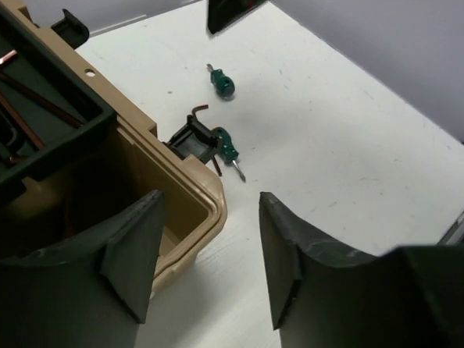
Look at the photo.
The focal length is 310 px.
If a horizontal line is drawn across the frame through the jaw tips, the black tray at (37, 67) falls above it.
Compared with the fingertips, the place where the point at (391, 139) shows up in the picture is higher.
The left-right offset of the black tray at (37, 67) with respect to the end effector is 222 mm to the left.
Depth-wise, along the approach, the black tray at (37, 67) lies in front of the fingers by 243 mm.
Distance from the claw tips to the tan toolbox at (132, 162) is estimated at 215 mm.
